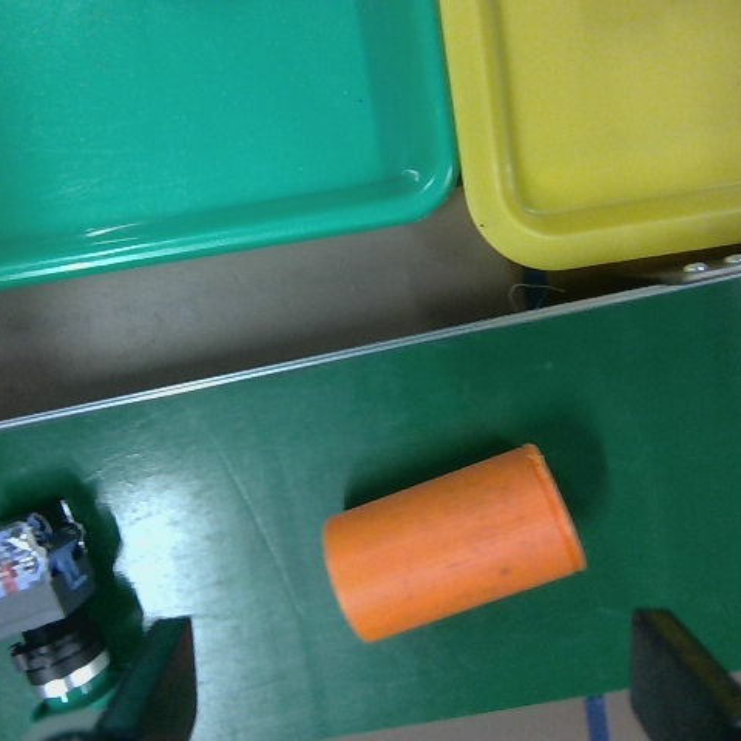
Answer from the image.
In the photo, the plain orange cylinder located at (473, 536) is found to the right of the gripper.
